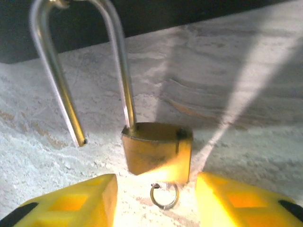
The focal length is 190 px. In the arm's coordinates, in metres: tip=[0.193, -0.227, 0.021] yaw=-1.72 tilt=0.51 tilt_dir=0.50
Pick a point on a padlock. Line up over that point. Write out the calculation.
Padlock: pixel (158, 151)
Where the gripper would land: (161, 177)
Gap right in the picture ≈ 0.006 m
Gap up in the picture ≈ 0.020 m
Picture right, in the arm's axes = (cos(yaw), sin(yaw)) = (cos(-1.72), sin(-1.72)) = (-0.149, -0.989)
Picture up, in the arm's axes = (-sin(yaw), cos(yaw)) = (0.989, -0.149)
Move = gap right × picture right + gap up × picture up = 0.006 × (-0.149, -0.989) + 0.020 × (0.989, -0.149) = (0.019, -0.009) m
Target = tip + move = (0.193, -0.227) + (0.019, -0.009) = (0.212, -0.236) m
Distance to move = √(0.019² + (-0.009)²) = 0.021 m
Lined up before the move (within 0.02 m)? 0.021 ≥ 0.02, so no
